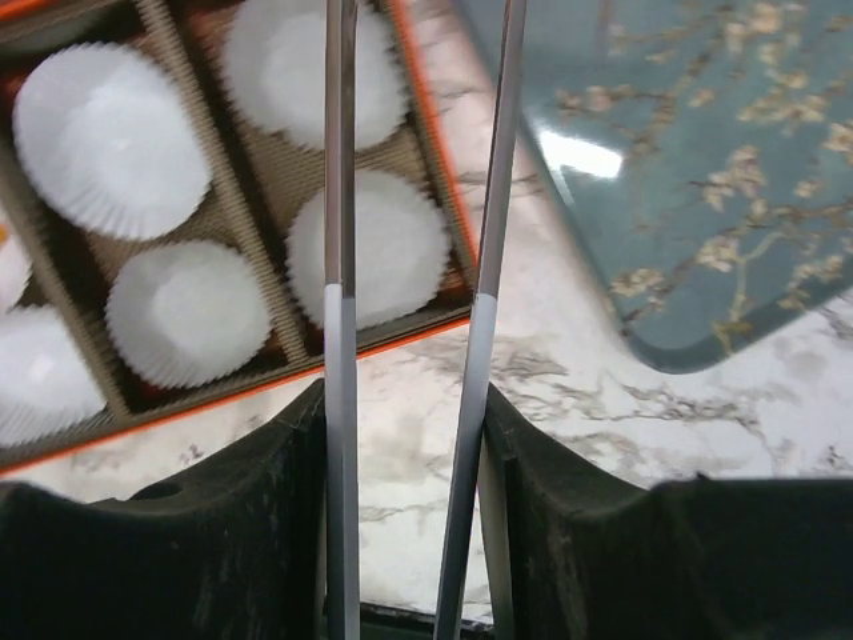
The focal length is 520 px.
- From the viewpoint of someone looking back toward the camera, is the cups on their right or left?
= right
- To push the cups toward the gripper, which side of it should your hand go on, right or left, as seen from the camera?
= left
